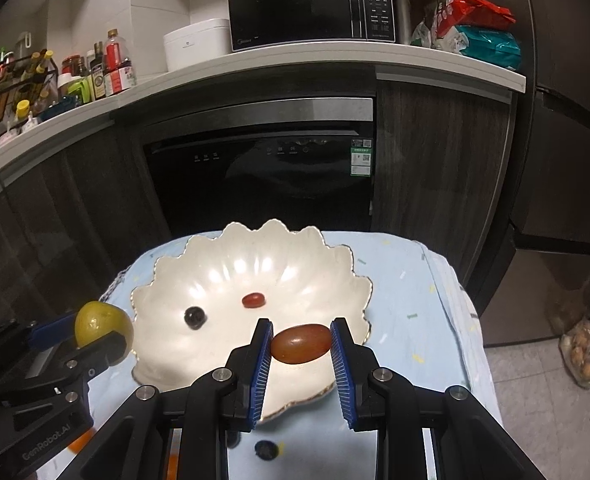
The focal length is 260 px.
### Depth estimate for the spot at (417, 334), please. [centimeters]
About 26.3 centimeters from the camera.

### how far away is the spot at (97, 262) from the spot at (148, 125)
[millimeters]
Best guess: 361 millimeters.

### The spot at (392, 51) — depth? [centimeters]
Somewhere near 34.6 centimeters.

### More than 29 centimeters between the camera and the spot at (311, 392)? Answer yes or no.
No

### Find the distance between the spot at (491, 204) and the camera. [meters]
It's about 0.495 meters away.

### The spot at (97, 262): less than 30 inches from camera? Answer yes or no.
Yes

